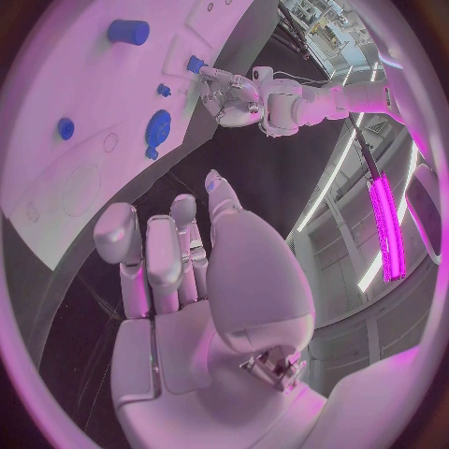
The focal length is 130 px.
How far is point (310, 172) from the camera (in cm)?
101.2
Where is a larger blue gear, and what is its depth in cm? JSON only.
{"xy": [158, 130], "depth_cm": 18.7}
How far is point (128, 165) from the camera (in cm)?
18.1
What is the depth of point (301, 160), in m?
0.968
